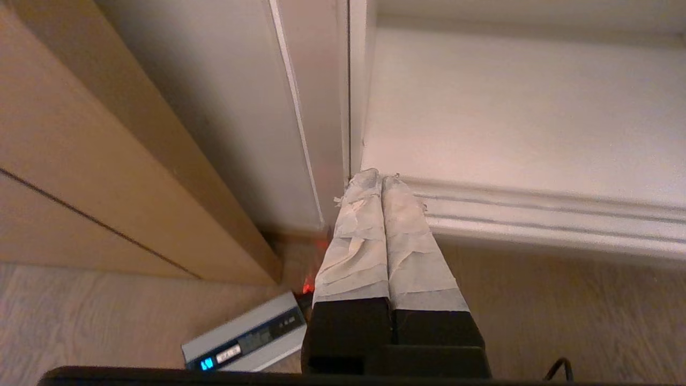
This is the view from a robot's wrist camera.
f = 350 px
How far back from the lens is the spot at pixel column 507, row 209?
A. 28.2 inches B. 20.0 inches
A
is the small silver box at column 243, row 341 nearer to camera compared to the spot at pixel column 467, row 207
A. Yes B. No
A
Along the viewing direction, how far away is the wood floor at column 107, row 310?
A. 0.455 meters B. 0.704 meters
B
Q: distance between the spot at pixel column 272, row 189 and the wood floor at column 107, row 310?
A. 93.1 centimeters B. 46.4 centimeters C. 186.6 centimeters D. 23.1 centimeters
B
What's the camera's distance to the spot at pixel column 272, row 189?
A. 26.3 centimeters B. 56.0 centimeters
B
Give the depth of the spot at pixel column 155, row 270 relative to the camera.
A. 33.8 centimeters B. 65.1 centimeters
B
